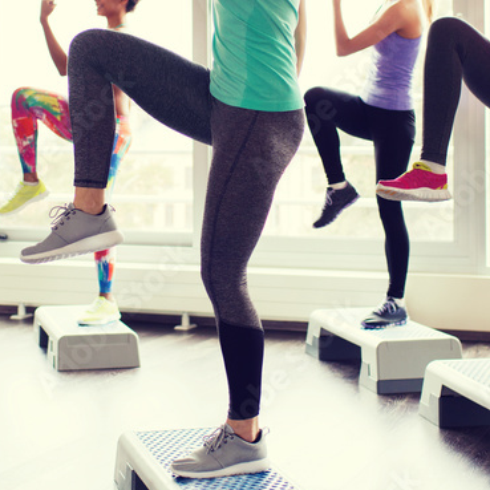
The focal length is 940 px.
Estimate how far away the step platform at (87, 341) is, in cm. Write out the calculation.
Opposite edges: (37, 338), (135, 333)
Real size ≈ 36.1 cm
Apparent size = √((135 - 37)² + (338 - 333)²) = 98 px
Distance = focal length · real size / apparent size = 940 · 36.1 / 98 = 346.3 cm
